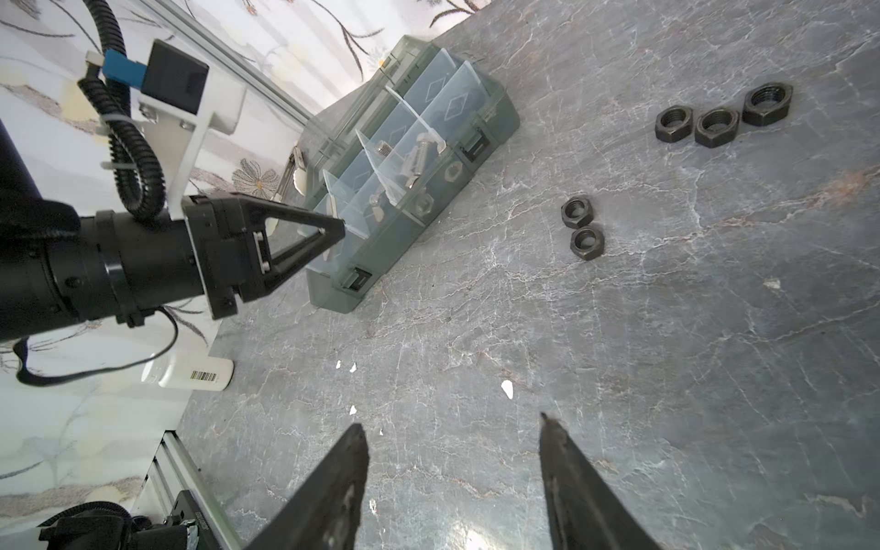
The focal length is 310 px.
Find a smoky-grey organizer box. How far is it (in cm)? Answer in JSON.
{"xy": [432, 115], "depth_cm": 33.7}
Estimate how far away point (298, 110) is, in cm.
79.8
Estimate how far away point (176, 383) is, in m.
0.477
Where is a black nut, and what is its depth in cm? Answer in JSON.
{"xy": [768, 100], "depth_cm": 19.1}
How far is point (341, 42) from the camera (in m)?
0.616
